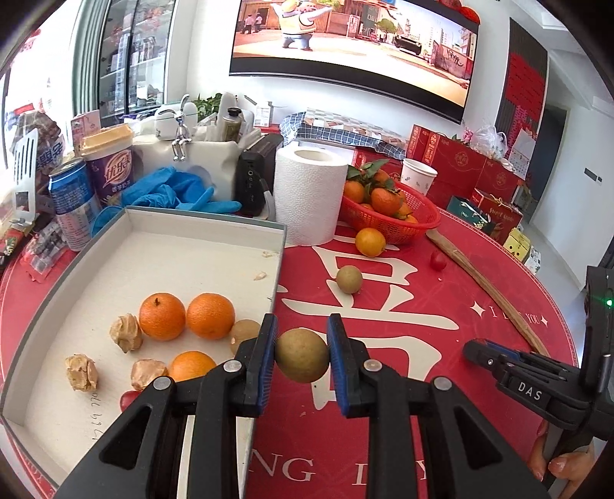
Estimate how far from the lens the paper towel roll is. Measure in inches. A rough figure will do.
About 9 inches
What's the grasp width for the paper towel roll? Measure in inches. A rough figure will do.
About 3 inches
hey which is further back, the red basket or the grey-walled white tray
The red basket
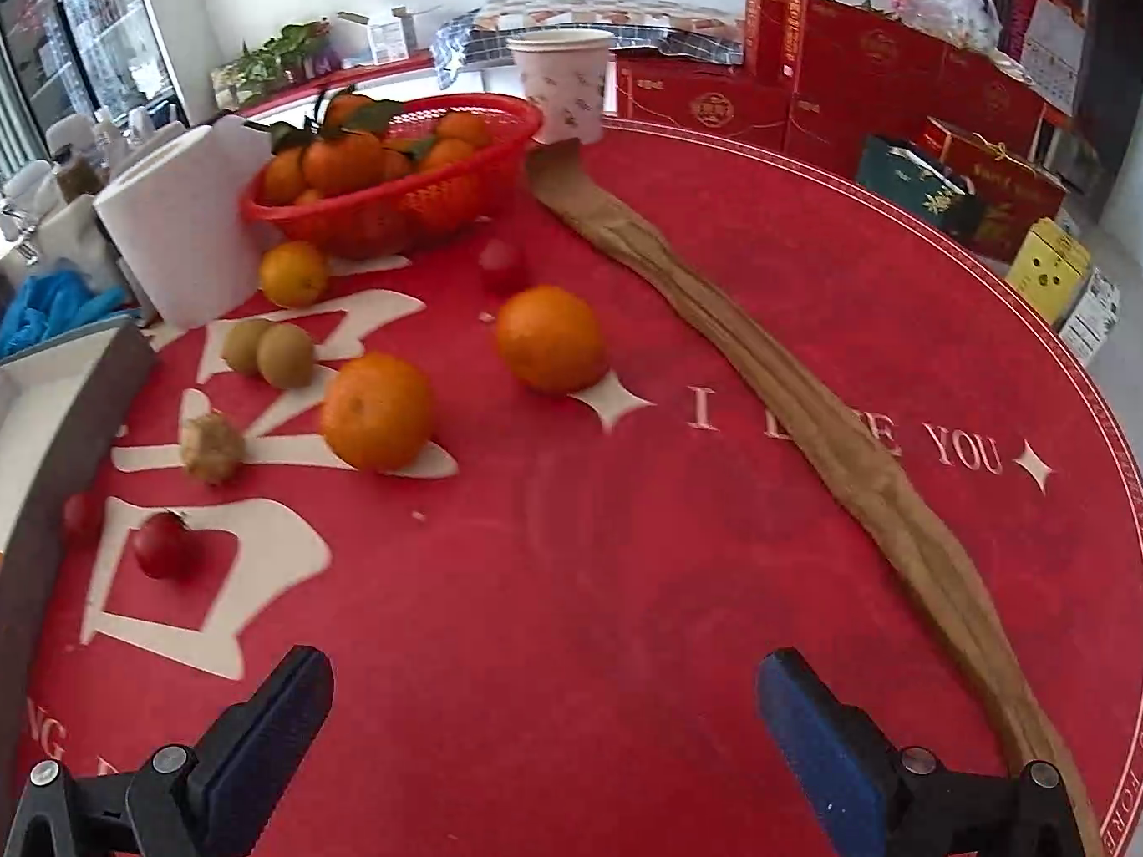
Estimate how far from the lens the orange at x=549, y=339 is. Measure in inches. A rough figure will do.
About 6 inches
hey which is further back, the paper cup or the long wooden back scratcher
The paper cup
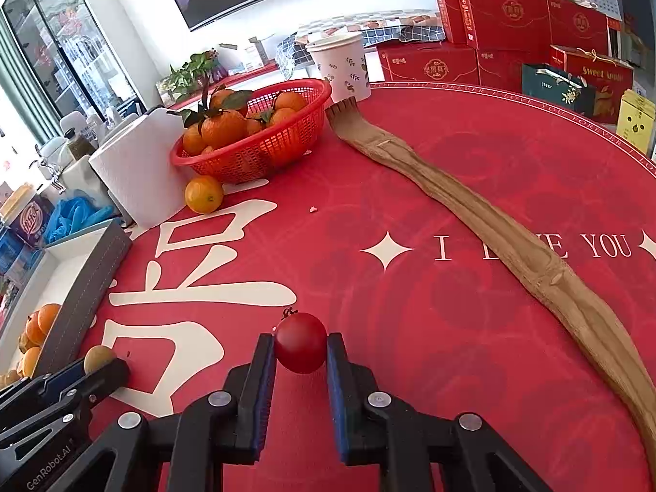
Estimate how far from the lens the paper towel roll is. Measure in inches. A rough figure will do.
About 9 inches
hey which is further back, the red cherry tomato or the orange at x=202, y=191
The orange
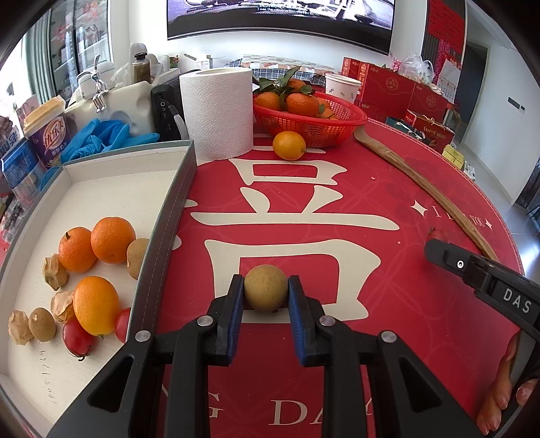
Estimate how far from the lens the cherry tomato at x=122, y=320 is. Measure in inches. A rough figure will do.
About 3 inches
